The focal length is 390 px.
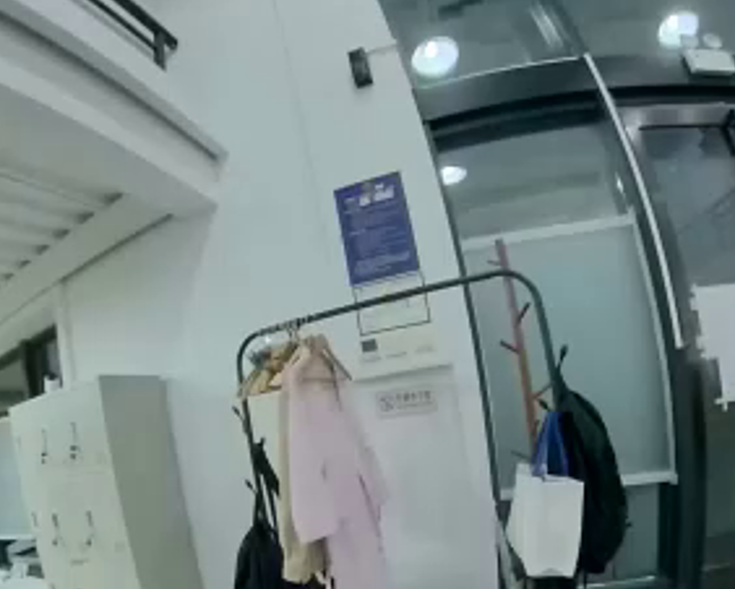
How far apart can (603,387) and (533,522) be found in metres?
1.13

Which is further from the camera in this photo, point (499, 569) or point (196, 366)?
point (196, 366)

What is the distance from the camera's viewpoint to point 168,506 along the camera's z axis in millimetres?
1636

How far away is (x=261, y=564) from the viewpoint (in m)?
1.14

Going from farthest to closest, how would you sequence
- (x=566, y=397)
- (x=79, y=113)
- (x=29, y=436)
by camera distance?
1. (x=29, y=436)
2. (x=79, y=113)
3. (x=566, y=397)

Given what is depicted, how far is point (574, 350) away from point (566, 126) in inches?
47.26

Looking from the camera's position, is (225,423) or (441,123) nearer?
(225,423)

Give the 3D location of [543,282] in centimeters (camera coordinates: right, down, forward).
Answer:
(86.6, -8.9, 198.6)

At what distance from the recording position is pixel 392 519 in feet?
5.05

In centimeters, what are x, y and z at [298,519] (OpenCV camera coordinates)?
(-18.2, 61.6, 95.3)

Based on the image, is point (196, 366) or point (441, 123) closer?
point (196, 366)

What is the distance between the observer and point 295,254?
1877 millimetres

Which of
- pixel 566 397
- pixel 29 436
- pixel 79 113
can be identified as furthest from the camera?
pixel 29 436

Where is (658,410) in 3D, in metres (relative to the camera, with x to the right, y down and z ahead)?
(1.455, 0.457, 1.729)

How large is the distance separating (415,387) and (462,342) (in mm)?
267

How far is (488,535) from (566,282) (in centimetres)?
126.6

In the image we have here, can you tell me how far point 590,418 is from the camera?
102.9 cm

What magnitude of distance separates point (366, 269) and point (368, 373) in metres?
0.45

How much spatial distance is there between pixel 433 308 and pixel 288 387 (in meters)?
0.79

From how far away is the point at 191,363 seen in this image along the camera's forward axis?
1912 mm

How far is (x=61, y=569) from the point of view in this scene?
137.4 centimetres

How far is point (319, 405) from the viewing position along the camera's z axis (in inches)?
47.28

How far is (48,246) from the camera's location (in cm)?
224.7
